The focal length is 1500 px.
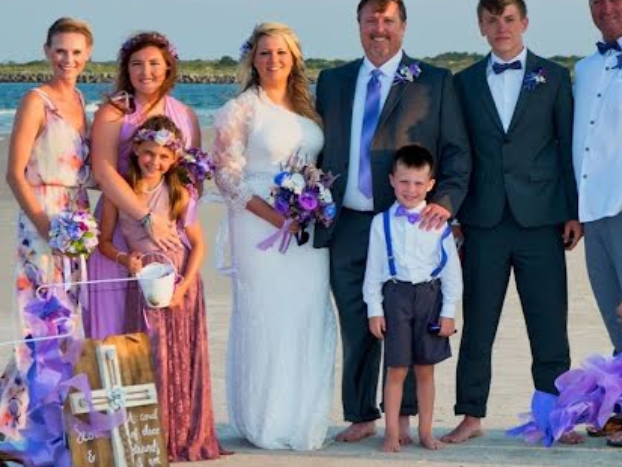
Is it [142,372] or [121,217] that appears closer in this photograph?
[142,372]

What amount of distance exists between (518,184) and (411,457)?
1.39 meters

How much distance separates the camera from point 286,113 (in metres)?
7.24

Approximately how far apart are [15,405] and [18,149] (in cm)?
117

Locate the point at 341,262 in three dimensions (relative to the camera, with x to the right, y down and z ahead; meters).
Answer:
(0.15, 0.14, 7.21)

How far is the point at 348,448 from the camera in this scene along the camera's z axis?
278 inches

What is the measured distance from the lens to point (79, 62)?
279 inches

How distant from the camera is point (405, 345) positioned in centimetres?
687

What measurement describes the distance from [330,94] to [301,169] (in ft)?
1.50

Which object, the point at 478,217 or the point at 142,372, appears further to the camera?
the point at 478,217

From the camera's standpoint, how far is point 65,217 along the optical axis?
6.65 m

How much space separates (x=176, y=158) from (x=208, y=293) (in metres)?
4.66

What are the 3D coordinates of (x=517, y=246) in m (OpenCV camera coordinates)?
(0.99, 0.06, 7.14)

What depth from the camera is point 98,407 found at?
5.76 metres

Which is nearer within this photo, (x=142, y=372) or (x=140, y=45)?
(x=142, y=372)

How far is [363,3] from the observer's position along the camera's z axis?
7.19 m

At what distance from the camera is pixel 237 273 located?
23.9 feet

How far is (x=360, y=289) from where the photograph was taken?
7200 millimetres

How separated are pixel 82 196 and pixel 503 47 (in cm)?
212

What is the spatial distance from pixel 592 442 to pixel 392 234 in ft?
4.49

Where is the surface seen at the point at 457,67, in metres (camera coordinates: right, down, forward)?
(5.79, -6.61, 59.14)
